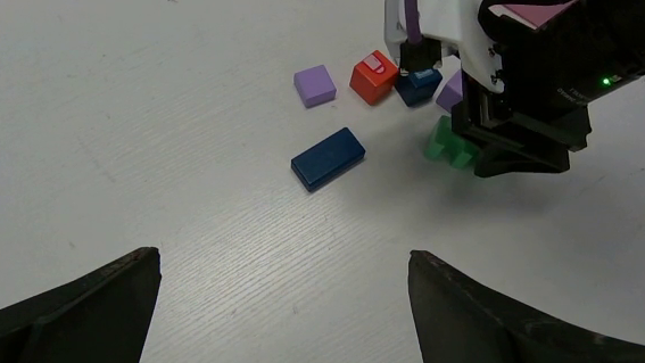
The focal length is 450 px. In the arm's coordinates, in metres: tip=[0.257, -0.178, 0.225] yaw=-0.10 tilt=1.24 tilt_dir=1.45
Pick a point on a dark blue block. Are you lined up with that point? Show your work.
Dark blue block: pixel (413, 96)
Where the gripper would land if lowered straight down: (273, 325)
Error right in the picture ≈ 0.121 m
Error up in the picture ≈ 0.201 m
Picture right, in the arm's axes = (cos(yaw), sin(yaw)) = (cos(-0.10), sin(-0.10)) = (0.995, -0.100)
Picture up, in the arm's axes = (-sin(yaw), cos(yaw)) = (0.100, 0.995)
Move = error right * picture right + error up * picture up = 0.121 * (0.995, -0.100) + 0.201 * (0.100, 0.995) = (0.140, 0.188) m
Goal = tip + move = (0.257, -0.178) + (0.140, 0.188) = (0.397, 0.010) m
Length of the move = sqrt(0.140^2 + 0.188^2) = 0.234 m
Lined up (within 0.02 m)? 0.234 >= 0.02, so no
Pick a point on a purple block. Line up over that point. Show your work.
Purple block: pixel (314, 85)
Where the gripper would land if lowered straight down: (273, 325)
Error right in the picture ≈ 0.031 m
Error up in the picture ≈ 0.210 m
Picture right, in the arm's axes = (cos(yaw), sin(yaw)) = (cos(-0.10), sin(-0.10)) = (0.995, -0.100)
Picture up, in the arm's axes = (-sin(yaw), cos(yaw)) = (0.100, 0.995)
Move = error right * picture right + error up * picture up = 0.031 * (0.995, -0.100) + 0.210 * (0.100, 0.995) = (0.052, 0.206) m
Goal = tip + move = (0.257, -0.178) + (0.052, 0.206) = (0.309, 0.028) m
Length of the move = sqrt(0.052^2 + 0.206^2) = 0.212 m
Already lined up (within 0.02 m)? 0.212 >= 0.02, so no
